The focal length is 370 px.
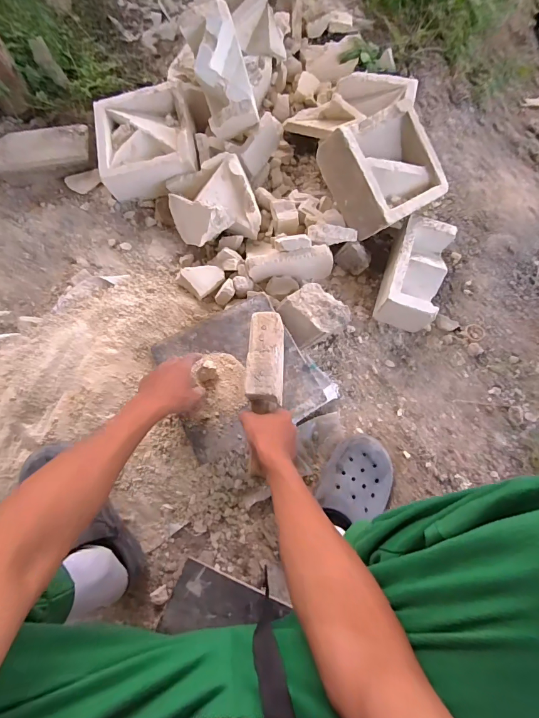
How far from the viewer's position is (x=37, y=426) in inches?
25.09

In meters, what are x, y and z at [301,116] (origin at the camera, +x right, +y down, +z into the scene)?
(0.073, -0.561, 0.852)

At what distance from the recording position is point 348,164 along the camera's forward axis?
2.229 feet

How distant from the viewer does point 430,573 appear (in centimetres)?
32.0

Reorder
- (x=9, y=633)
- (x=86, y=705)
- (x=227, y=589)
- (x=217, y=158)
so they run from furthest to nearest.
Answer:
(x=217, y=158), (x=227, y=589), (x=86, y=705), (x=9, y=633)

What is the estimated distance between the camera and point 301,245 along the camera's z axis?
717mm

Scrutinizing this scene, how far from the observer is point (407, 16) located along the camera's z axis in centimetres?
97.2

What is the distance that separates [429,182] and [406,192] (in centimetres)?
6.1

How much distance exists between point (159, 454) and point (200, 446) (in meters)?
0.078

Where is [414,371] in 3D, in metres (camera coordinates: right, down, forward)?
(0.293, 0.026, 0.744)

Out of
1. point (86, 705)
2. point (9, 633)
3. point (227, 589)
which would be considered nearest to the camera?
point (9, 633)

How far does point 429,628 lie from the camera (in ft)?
1.001

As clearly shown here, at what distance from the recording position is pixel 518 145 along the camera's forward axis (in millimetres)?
1006

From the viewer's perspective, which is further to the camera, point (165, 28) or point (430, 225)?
point (165, 28)

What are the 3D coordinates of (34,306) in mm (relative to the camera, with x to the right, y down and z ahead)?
(-503, -113, 788)

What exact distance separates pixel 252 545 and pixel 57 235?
0.776 meters

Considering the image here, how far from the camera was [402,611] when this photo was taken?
12.92 inches

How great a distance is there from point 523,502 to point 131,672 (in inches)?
14.34

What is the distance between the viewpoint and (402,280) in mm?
695

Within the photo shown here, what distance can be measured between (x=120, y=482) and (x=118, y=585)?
159mm

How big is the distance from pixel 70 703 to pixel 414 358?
70.1cm

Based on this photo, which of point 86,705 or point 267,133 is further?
point 267,133

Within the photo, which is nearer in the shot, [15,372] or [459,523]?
[459,523]
